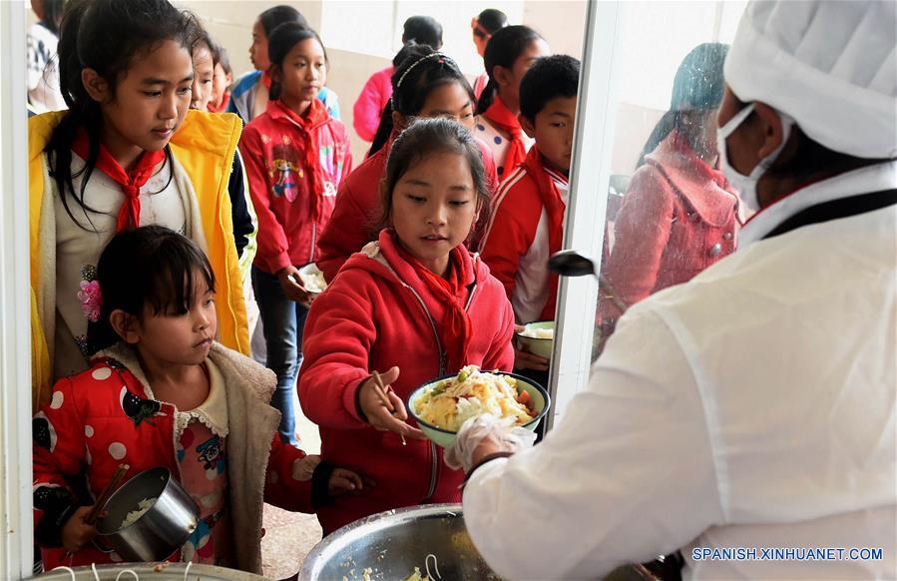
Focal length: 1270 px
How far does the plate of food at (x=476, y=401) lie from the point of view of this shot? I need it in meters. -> around 1.94 metres
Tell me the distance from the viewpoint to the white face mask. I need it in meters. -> around 1.55 metres
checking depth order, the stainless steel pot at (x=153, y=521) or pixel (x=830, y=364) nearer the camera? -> pixel (x=830, y=364)
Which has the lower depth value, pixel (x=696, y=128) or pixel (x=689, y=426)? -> pixel (x=689, y=426)
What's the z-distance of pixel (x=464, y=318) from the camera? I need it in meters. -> around 2.21 metres
